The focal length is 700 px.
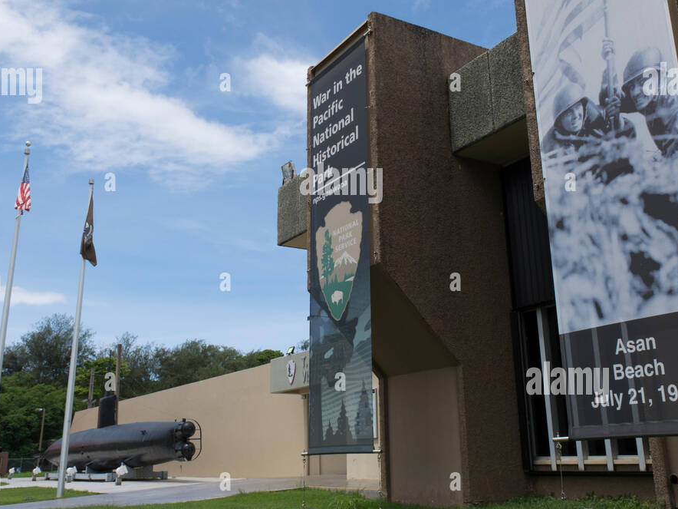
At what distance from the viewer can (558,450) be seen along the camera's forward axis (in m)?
13.4

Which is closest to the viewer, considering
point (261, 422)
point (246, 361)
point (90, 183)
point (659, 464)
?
point (659, 464)

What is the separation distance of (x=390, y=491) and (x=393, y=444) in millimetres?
998

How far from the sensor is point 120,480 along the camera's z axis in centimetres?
2516

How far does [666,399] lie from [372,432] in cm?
567

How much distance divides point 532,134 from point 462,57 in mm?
5675

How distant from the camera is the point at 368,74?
47.2 feet

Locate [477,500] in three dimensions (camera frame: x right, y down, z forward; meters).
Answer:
(2.59, 4.59, 13.26)

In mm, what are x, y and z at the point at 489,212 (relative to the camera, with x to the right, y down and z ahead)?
(3281, -925, 15110)

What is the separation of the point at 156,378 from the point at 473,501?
210 ft

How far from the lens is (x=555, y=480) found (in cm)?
1354

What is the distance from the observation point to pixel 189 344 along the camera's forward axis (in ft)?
244

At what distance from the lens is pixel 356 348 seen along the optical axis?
13.2 metres

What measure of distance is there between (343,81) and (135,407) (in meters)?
35.1

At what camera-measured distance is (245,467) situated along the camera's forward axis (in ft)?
109

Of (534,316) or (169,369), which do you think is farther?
(169,369)

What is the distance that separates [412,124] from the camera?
14460 mm

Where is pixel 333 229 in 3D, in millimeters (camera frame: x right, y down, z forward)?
(-119, -534, 14484)

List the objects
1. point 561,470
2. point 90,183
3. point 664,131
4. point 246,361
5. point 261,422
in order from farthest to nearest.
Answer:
point 246,361
point 261,422
point 90,183
point 561,470
point 664,131

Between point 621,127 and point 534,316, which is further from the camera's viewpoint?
point 534,316

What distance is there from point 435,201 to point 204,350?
62952 mm

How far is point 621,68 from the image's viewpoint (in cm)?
898

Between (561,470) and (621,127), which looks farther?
(561,470)
